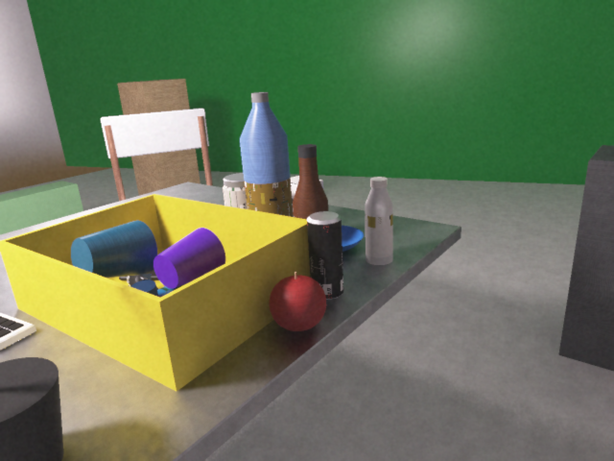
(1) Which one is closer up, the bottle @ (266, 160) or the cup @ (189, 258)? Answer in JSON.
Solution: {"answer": "cup"}
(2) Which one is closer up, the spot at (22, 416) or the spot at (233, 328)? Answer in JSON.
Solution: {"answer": "spot at (22, 416)"}
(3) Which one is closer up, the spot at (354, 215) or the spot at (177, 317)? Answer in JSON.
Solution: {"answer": "spot at (177, 317)"}
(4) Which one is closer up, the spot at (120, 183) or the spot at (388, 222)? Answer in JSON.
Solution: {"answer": "spot at (388, 222)"}
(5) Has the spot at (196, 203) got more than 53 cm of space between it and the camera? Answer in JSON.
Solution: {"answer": true}
